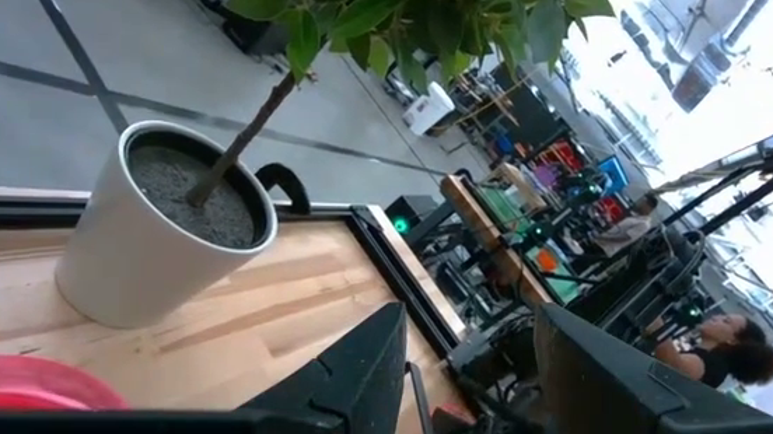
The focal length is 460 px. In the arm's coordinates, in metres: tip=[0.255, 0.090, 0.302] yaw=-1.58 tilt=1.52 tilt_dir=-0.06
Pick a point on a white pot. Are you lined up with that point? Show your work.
White pot: pixel (135, 268)
Spot straight below the gripper: below the image
Offset right in the image ~ -0.095 m
Offset up in the image ~ 0.203 m
Image right, in the arm's axes = (cos(yaw), sin(yaw)) = (cos(-1.58), sin(-1.58)) = (-0.009, -1.000)
Image up, in the arm's axes = (-sin(yaw), cos(yaw)) = (1.000, -0.009)
Move = offset right * image right + offset up * image up = -0.095 * (-0.009, -1.000) + 0.203 * (1.000, -0.009) = (0.204, 0.093) m
New position = tip + move = (0.255, 0.090) + (0.204, 0.093) = (0.459, 0.183) m
Distance to move = sqrt(0.204**2 + 0.093**2) = 0.224 m
Lined up (within 0.02 m)? 0.224 >= 0.02, so no
